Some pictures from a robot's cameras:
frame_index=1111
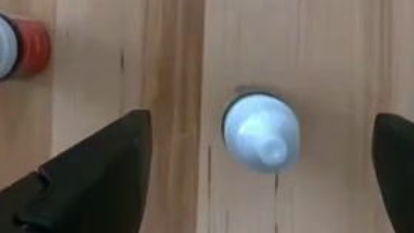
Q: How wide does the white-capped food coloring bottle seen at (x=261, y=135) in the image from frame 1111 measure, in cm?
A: Approximately 1.9 centimeters.
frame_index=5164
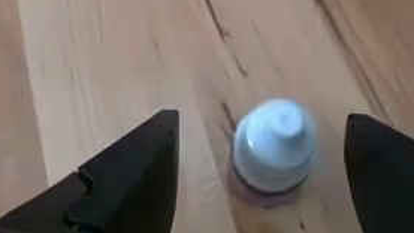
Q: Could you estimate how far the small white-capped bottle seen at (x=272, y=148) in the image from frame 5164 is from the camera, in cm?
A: Approximately 8.7 centimeters.
